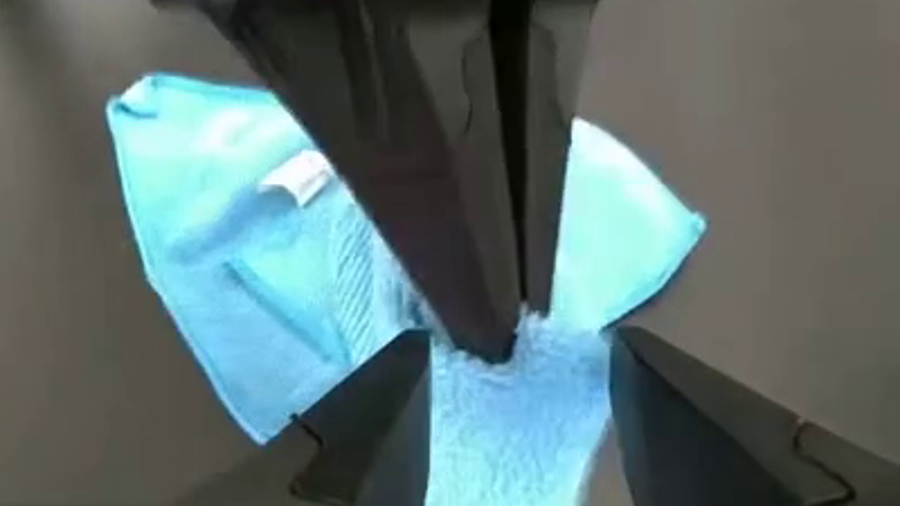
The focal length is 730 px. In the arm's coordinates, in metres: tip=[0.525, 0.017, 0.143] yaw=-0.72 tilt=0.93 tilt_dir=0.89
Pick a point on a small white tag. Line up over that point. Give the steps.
Small white tag: at (307, 172)
Spot straight below the gripper: (517, 373)
Offset right in the picture ≈ -0.073 m
Offset up in the picture ≈ 0.134 m
Picture right, in the arm's axes = (cos(yaw), sin(yaw)) = (cos(-0.72), sin(-0.72)) = (0.752, -0.659)
Picture up, in the arm's axes = (-sin(yaw), cos(yaw)) = (0.659, 0.752)
Move = offset right * picture right + offset up * picture up = -0.073 * (0.752, -0.659) + 0.134 * (0.659, 0.752) = (0.033, 0.149) m
Goal = tip + move = (0.525, 0.017) + (0.033, 0.149) = (0.558, 0.166) m
Distance to move = sqrt(0.033^2 + 0.149^2) = 0.153 m
Already lined up (within 0.02 m)? 0.153 >= 0.02, so no
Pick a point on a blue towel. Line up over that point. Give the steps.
Blue towel: at (273, 270)
Spot straight below the gripper: (517, 373)
Offset right in the picture ≈ -0.084 m
Offset up in the picture ≈ 0.094 m
Picture right, in the arm's axes = (cos(yaw), sin(yaw)) = (cos(-0.72), sin(-0.72)) = (0.752, -0.659)
Picture up, in the arm's axes = (-sin(yaw), cos(yaw)) = (0.659, 0.752)
Move = offset right * picture right + offset up * picture up = -0.084 * (0.752, -0.659) + 0.094 * (0.659, 0.752) = (-0.001, 0.126) m
Goal = tip + move = (0.525, 0.017) + (-0.001, 0.126) = (0.524, 0.143) m
Distance to move = sqrt((-0.001)^2 + 0.126^2) = 0.126 m
Already lined up (within 0.02 m)? 0.126 >= 0.02, so no
